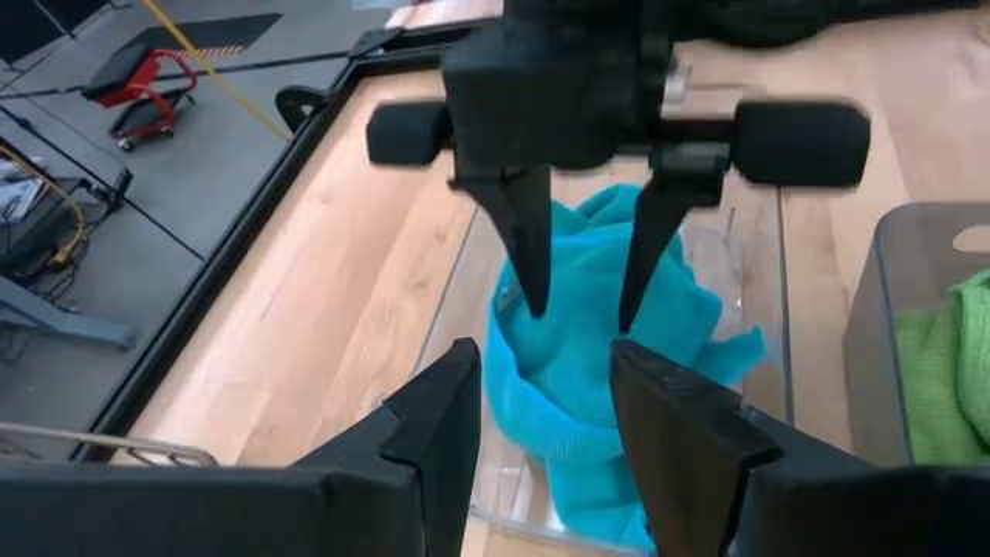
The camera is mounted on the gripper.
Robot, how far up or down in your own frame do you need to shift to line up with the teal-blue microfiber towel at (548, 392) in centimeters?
down by 8.4 centimeters
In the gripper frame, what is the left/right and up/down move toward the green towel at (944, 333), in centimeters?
right by 18.4 centimeters, down by 3.9 centimeters
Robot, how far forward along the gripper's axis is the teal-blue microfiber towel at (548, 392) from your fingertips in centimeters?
roughly 12.5 centimeters
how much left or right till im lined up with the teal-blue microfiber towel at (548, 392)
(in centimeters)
right by 1.4 centimeters
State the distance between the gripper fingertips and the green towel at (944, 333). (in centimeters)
roughly 21.4 centimeters
